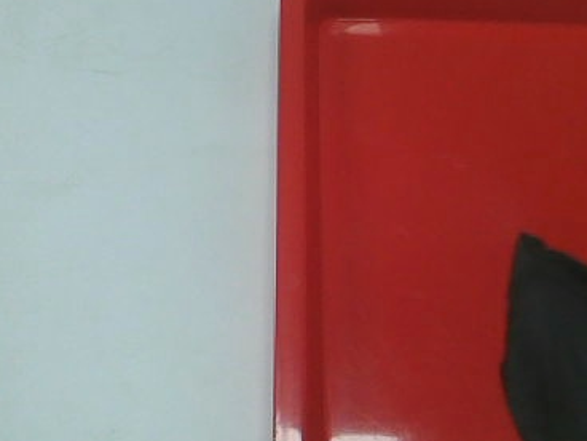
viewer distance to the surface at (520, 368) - 119mm.
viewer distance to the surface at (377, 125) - 425mm.
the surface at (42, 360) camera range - 363mm.
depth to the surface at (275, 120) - 424mm.
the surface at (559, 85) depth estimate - 444mm.
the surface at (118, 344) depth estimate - 370mm.
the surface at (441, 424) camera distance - 369mm.
